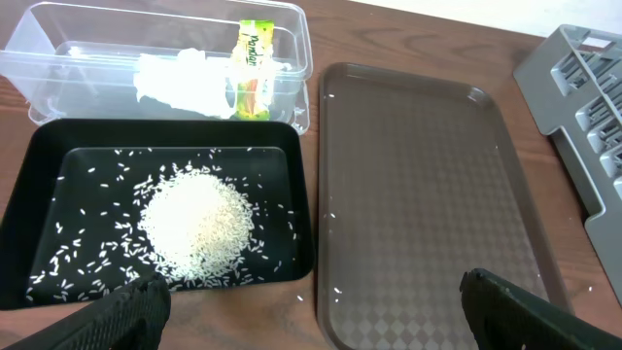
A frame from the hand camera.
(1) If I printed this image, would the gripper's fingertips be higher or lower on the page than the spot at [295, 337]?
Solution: higher
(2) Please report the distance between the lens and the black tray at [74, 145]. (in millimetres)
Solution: 352
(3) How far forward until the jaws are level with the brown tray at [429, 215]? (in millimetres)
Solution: 270
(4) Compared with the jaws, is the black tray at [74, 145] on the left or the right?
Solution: left
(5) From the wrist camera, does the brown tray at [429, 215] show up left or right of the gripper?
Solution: right
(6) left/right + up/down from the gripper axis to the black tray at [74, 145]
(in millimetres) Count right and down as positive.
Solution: -269, 52
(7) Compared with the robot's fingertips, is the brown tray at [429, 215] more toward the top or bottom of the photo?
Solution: top
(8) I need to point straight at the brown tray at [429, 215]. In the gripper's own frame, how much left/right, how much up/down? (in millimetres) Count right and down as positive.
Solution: 148, 151
